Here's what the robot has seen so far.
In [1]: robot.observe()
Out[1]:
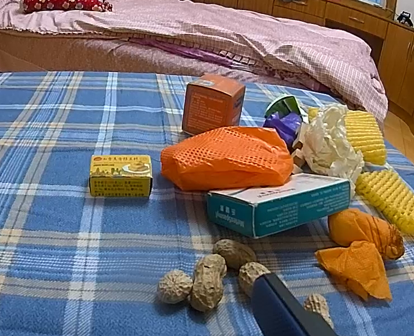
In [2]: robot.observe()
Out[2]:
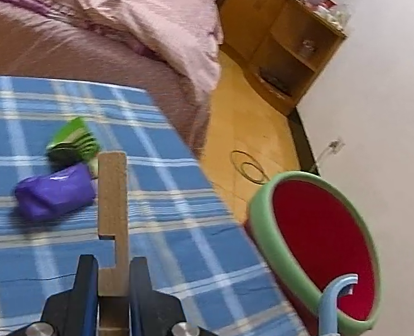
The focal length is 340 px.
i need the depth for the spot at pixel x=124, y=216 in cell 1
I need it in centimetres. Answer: 20.9
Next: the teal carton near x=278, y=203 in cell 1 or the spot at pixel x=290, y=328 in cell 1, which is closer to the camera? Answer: spot at pixel x=290, y=328 in cell 1
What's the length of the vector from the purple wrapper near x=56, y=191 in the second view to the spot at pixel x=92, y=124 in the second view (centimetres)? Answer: 14.4
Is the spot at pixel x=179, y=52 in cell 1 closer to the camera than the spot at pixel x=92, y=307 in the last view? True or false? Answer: False.
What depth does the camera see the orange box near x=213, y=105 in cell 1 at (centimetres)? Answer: 30.0
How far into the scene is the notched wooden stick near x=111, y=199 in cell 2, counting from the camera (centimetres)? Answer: 11.9
